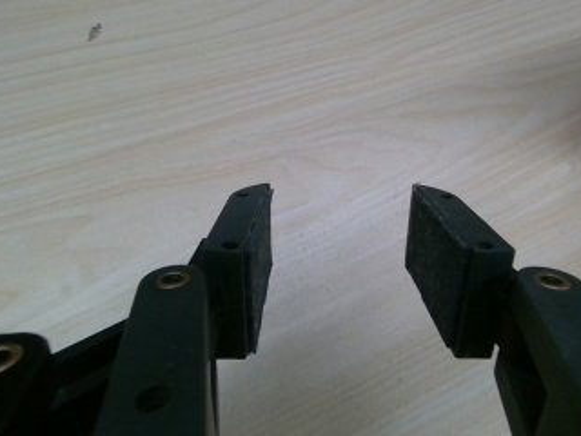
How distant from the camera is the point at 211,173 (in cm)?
17.1

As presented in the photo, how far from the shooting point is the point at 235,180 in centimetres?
17.0

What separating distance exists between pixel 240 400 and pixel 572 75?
23.8 cm

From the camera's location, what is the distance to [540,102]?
0.20 metres

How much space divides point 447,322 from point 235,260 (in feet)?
0.16

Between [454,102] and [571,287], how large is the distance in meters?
0.15

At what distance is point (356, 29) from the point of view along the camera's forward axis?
227 millimetres

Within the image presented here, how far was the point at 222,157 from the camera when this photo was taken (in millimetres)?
176

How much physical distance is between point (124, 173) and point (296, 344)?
0.10m

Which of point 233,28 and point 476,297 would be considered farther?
point 233,28

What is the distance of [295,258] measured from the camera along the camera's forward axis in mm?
150

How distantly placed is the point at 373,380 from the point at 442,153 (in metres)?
0.11

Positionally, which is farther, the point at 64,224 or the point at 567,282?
the point at 64,224

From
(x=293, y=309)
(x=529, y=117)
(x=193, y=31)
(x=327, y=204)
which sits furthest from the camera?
(x=193, y=31)

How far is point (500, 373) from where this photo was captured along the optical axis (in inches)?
2.96

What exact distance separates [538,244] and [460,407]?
0.07 m

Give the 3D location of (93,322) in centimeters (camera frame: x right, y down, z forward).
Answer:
(-6.7, 3.5, 13.8)

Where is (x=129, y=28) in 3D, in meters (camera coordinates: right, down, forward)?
(-0.089, -0.105, 0.223)

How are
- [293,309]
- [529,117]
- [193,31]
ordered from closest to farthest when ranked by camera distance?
[293,309], [529,117], [193,31]

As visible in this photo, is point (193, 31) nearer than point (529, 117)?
No

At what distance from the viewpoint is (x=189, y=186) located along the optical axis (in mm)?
168

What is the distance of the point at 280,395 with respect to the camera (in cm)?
12.4

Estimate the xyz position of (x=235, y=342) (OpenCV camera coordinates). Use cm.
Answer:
(-1.2, 2.6, 8.4)
